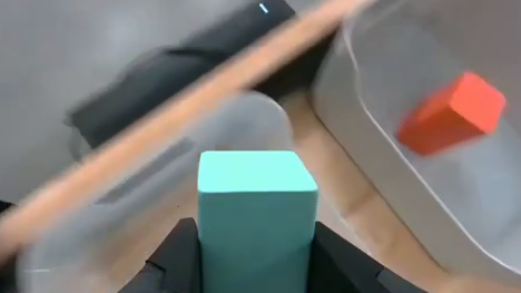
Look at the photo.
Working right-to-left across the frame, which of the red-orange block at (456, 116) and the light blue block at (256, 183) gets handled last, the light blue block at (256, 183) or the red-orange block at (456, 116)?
the light blue block
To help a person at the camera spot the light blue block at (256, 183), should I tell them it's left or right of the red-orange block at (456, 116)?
left
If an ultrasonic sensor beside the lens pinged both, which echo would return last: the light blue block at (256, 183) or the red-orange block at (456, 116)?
the red-orange block
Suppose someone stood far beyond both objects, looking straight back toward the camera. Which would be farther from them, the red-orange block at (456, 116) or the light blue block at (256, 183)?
the light blue block
